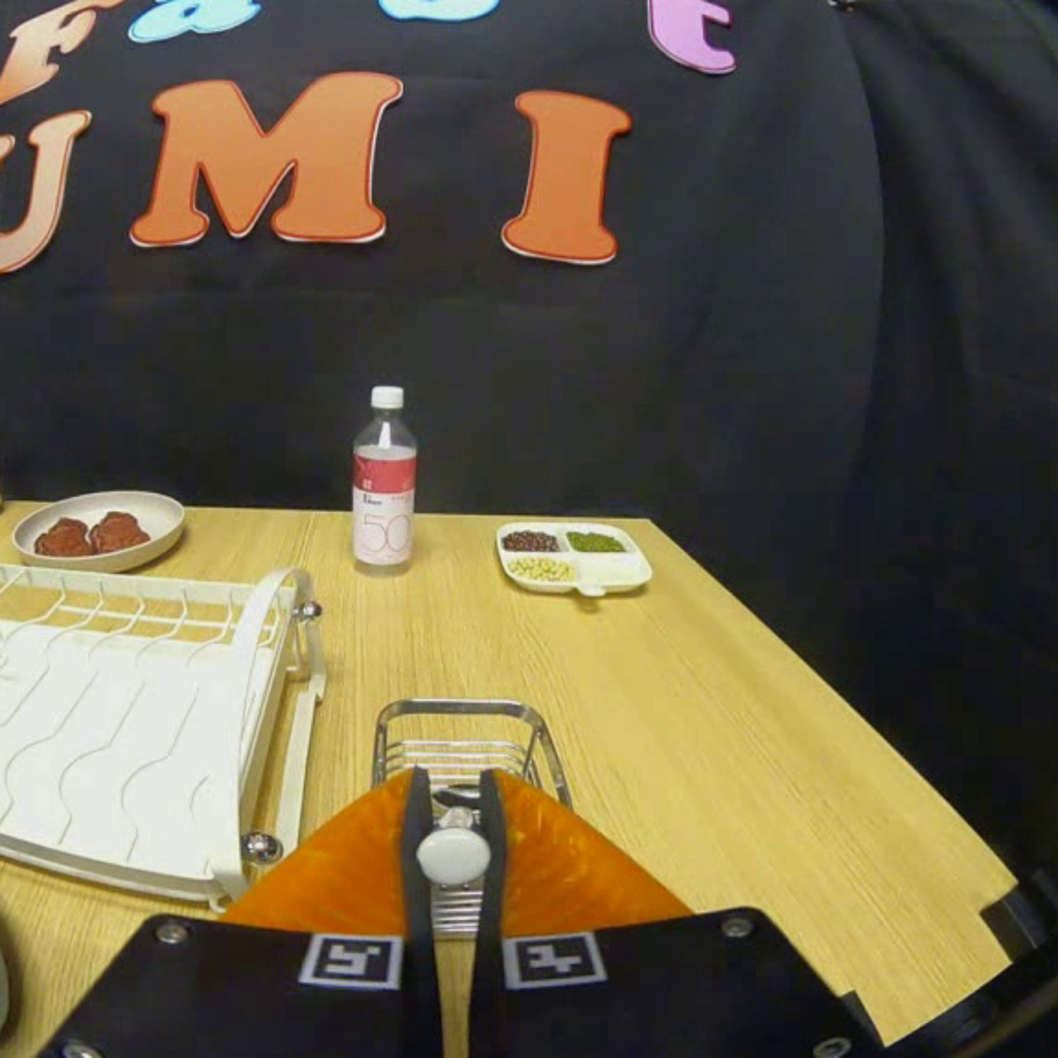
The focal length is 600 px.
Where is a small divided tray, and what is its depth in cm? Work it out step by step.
Pixel: (575, 556)
Edges: (499, 559), (646, 559)
Apparent size = 646 - 499 = 147 px
Physical size ~ 14.5 cm
Depth = focal length * physical size / apparent size = 600 * 14.5 / 147 = 59.2 cm
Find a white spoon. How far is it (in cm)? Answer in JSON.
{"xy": [455, 854], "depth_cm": 9.9}
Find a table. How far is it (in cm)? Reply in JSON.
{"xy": [727, 727], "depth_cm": 34.9}
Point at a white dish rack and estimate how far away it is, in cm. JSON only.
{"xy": [28, 711], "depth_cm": 28.8}
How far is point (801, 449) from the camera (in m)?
0.752
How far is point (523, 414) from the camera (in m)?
0.742
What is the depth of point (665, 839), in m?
0.253
